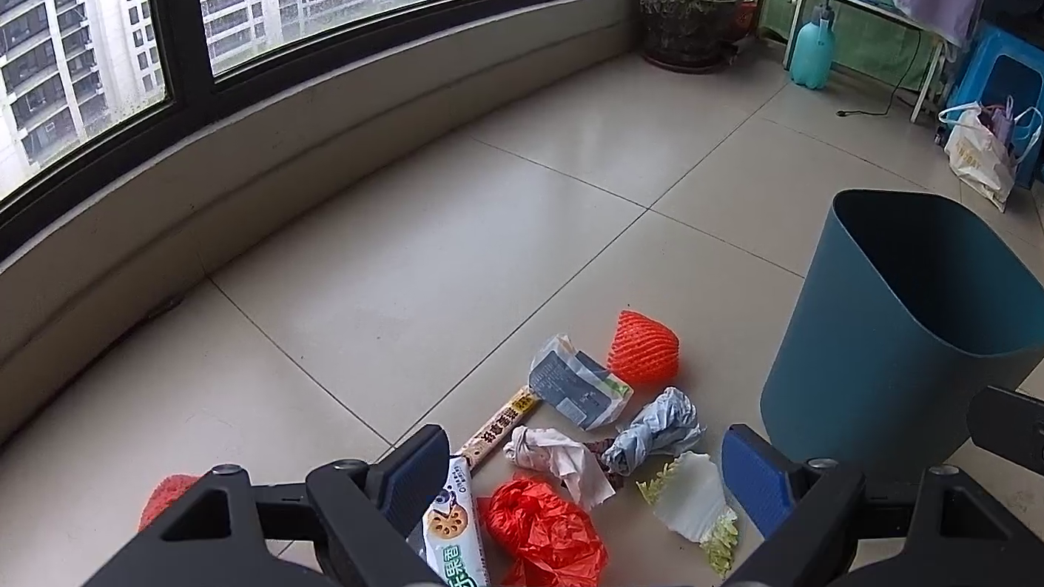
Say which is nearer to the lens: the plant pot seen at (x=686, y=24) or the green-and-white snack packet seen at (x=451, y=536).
The green-and-white snack packet.
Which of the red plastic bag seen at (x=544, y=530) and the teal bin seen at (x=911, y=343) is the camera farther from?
The red plastic bag.
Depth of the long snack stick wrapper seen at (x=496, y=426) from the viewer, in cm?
Approx. 60.7 cm.
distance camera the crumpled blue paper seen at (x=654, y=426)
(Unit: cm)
Approx. 58.8 cm.
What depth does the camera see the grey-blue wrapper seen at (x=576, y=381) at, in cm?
Approx. 61.8 cm.
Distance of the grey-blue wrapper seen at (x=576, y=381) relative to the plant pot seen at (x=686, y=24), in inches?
Approx. 47.8 in.
